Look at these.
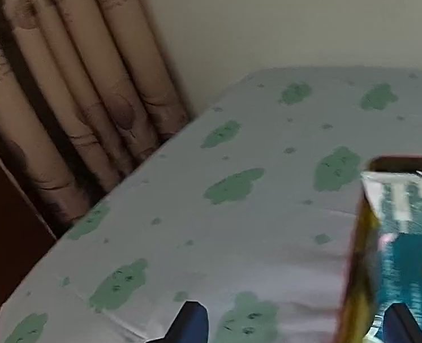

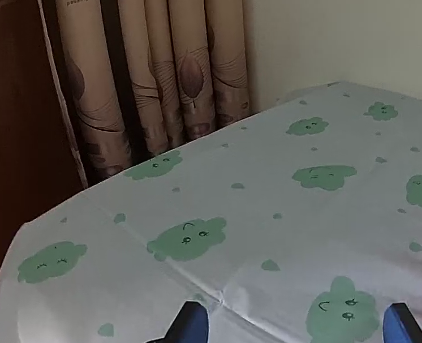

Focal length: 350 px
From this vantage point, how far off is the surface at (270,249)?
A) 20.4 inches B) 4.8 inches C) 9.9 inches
C)
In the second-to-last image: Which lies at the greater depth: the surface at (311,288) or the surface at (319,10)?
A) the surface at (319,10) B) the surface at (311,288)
A)
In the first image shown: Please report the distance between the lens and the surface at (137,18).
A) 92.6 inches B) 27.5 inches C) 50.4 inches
B)
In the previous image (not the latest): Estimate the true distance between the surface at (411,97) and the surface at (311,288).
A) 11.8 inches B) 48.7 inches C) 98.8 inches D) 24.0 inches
A)
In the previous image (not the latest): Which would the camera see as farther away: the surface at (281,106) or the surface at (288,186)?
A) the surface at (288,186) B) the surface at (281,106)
B)
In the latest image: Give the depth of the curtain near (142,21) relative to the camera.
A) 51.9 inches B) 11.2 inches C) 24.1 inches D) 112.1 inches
C)
